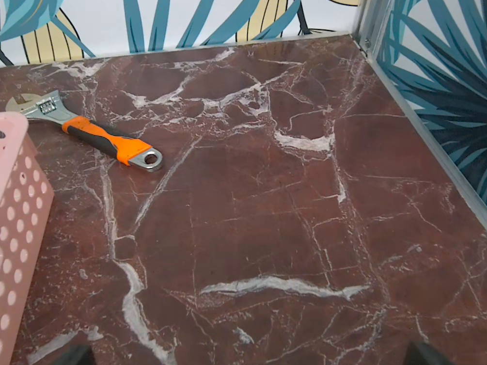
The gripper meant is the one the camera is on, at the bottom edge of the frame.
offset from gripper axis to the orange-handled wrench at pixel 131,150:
left 11.7 cm and down 3.7 cm
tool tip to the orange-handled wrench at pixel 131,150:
26.5 cm
